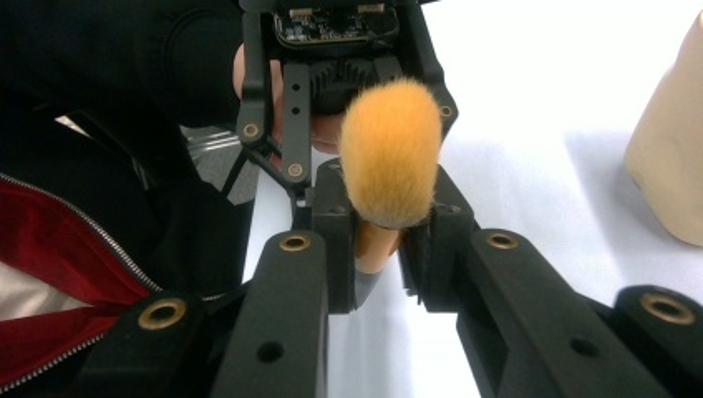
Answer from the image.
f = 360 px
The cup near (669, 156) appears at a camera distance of eight inches.
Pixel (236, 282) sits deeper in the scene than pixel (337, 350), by two inches.
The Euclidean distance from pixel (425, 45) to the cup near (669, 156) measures six inches.
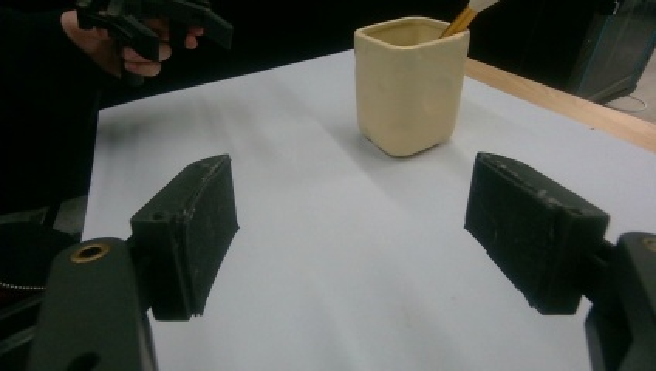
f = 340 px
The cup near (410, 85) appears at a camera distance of eleven inches.
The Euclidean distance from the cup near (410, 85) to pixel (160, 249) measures ten inches.
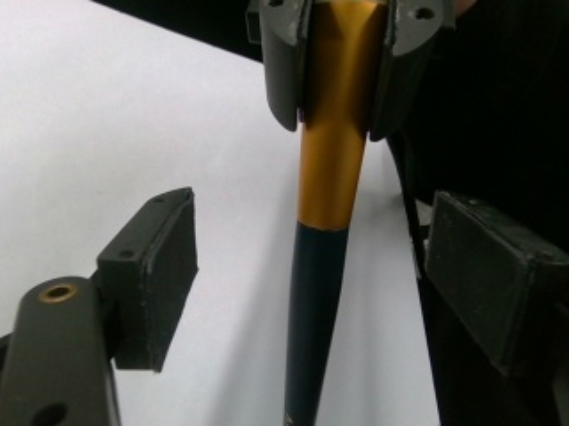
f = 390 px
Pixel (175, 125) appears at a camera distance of thirteen inches.
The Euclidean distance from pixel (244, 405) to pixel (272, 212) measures six inches.
